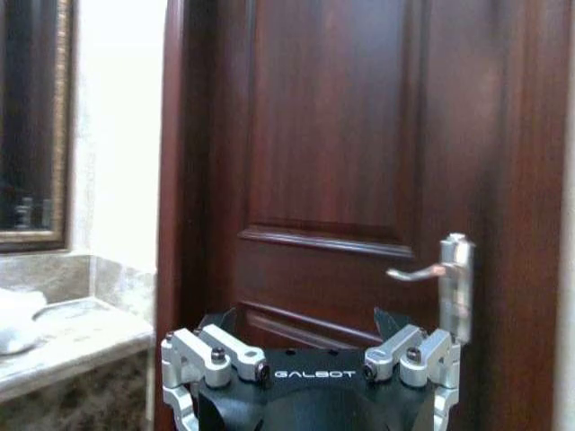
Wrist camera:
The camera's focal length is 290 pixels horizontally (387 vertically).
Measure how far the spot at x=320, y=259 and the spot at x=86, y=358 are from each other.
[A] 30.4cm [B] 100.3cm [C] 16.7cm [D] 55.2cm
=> [D] 55.2cm
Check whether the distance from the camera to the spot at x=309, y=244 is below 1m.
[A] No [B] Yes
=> [B] Yes
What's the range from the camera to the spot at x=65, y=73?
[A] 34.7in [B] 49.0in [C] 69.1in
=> [A] 34.7in
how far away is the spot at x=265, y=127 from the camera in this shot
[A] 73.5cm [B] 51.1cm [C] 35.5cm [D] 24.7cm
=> [A] 73.5cm
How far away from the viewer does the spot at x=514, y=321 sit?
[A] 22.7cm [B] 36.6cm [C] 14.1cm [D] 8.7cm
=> [B] 36.6cm
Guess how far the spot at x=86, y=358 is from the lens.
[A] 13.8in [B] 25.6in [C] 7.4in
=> [B] 25.6in
